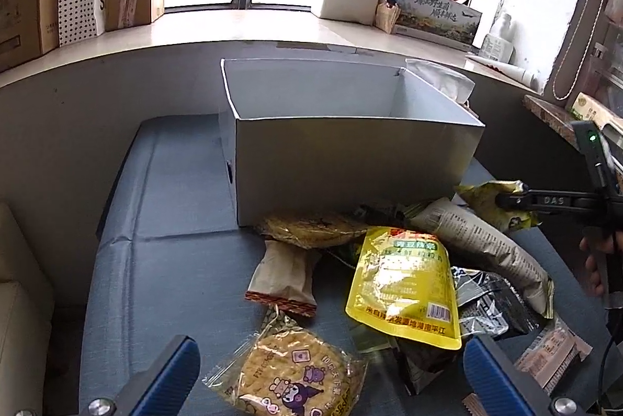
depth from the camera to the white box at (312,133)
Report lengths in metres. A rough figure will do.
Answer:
It's 0.27 metres away.
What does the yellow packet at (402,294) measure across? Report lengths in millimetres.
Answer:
84 millimetres
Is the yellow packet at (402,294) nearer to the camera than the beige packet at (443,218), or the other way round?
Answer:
Going with the yellow packet.
